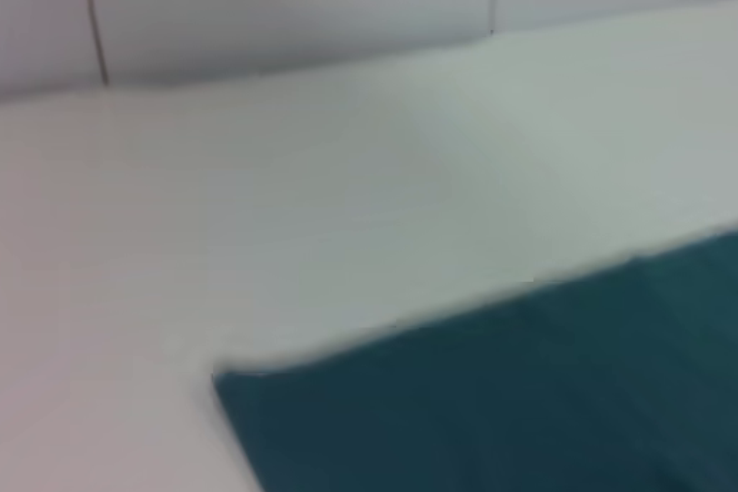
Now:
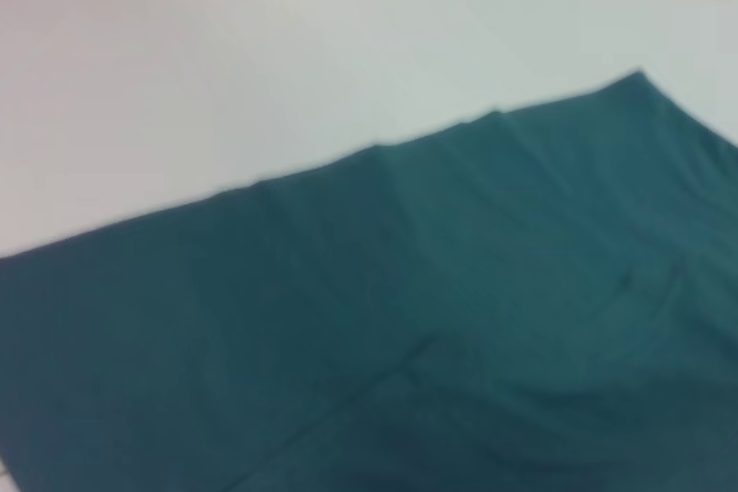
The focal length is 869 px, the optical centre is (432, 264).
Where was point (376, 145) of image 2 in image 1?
[635, 256]
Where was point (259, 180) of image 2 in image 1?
[521, 293]
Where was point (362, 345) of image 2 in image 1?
[643, 462]
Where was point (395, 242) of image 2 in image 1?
[667, 353]
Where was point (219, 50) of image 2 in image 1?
[473, 175]
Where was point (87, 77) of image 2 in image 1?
[356, 206]
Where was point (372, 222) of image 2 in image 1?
[640, 332]
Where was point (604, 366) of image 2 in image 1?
out of view
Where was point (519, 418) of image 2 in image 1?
out of view
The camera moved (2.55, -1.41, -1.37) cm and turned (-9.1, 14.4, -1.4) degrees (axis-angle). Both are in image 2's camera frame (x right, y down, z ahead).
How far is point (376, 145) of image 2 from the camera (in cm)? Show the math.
In image 1: (635, 256)
Lens distortion: small
Without the rotation = (635, 256) rotated by (9.1, -14.4, 1.4) degrees = (416, 120)
Parallax in x = 416 - 376 = 40 px
Pixels from centre = 416 - 432 = -16 px
Depth = (focal length * move right - pixels from centre * move ahead) / parallax = (869 * 2.55 - (-16) * (-1.37)) / 40 = (2215.95 - 21.92) / 40 = 2194.03 / 40 = 54.9 cm
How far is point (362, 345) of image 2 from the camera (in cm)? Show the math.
In image 1: (643, 462)
Lens distortion: small
Without the rotation = (643, 462) rotated by (9.1, -14.4, 1.4) degrees = (415, 319)
Parallax in x = 415 - 362 = 53 px
Pixels from centre = 415 - 432 = -17 px
Depth = (focal length * move right - pixels from centre * move ahead) / parallax = (869 * 2.55 - (-17) * (-1.37)) / 53 = (2215.95 - 23.29) / 53 = 2192.66 / 53 = 41.4 cm
